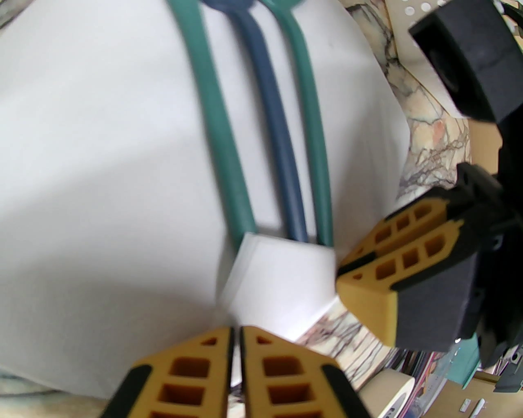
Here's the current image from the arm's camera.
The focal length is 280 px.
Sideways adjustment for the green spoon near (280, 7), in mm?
The side offset from the fingertips to the green spoon near (280, 7) works out to 24 mm right.
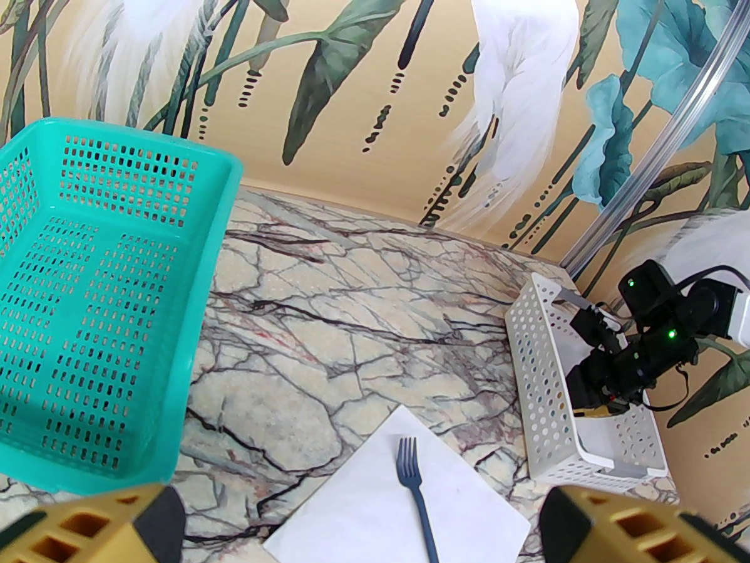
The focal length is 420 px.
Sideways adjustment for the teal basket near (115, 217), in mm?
The side offset from the fingertips to the teal basket near (115, 217) works out to 253 mm left.
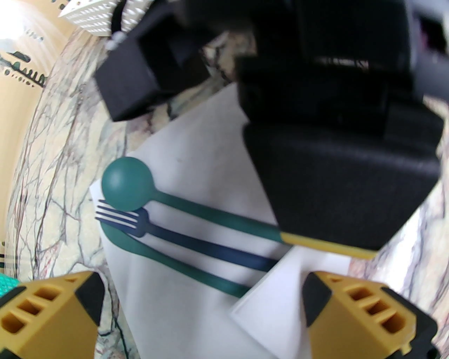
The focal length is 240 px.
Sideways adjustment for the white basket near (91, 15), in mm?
The side offset from the fingertips to the white basket near (91, 15) works out to 123 mm left.
